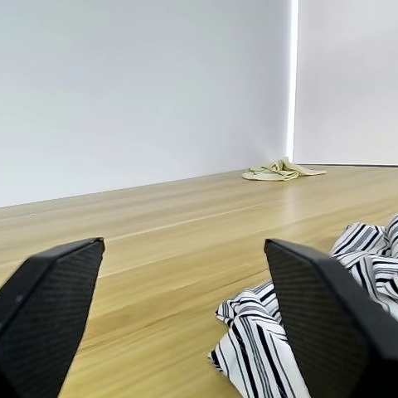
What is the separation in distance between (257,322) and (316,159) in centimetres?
102.0

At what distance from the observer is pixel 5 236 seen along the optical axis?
0.420m

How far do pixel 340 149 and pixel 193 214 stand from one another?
0.743 meters

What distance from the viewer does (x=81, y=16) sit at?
2.093ft

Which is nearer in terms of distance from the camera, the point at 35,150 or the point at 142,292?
the point at 142,292

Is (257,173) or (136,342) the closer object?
(136,342)

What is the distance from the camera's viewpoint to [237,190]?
0.678 m

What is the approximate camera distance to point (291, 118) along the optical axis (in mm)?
1069

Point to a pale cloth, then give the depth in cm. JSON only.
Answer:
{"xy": [281, 171], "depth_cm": 85.2}

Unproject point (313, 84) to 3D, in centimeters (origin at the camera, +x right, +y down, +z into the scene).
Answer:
(42.3, -42.4, 100.0)

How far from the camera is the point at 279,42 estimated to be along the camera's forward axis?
3.182ft

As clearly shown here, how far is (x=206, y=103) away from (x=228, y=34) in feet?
0.734

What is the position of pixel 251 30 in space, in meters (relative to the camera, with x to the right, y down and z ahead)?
(0.172, -0.567, 0.902)

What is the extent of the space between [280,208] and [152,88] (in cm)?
52.6

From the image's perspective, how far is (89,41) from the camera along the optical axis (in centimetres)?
65.5

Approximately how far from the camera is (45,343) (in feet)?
0.191

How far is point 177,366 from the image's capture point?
0.164 meters
